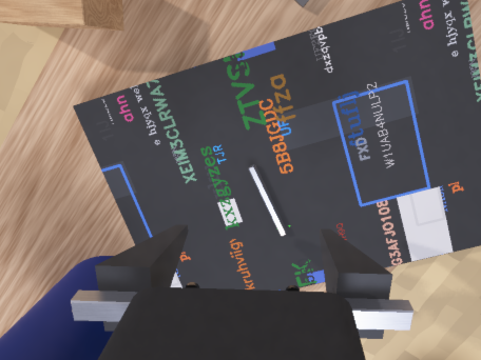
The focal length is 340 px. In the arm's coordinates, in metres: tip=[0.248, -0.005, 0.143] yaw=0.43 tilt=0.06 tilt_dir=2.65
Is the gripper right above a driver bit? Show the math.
Driver bit: pixel (267, 199)
Where the gripper would land: (261, 195)
Gap right in the picture ≈ 0.004 m
Gap up in the picture ≈ -0.001 m
Picture right, in the arm's axes = (cos(yaw), sin(yaw)) = (cos(0.43), sin(0.43)) = (0.909, 0.417)
Picture up, in the arm's axes = (-sin(yaw), cos(yaw)) = (-0.417, 0.909)
Move = gap right · picture right + gap up · picture up = 0.004 · (0.909, 0.417) + (-0.001) · (-0.417, 0.909) = (0.004, 0.001) m
New position = tip + move = (0.248, -0.005) + (0.004, 0.001) = (0.252, -0.004) m
Length of the move = √(0.004² + 0.001²) = 0.004 m
Lined up (within 0.02 m)? 0.004 < 0.02, so yes
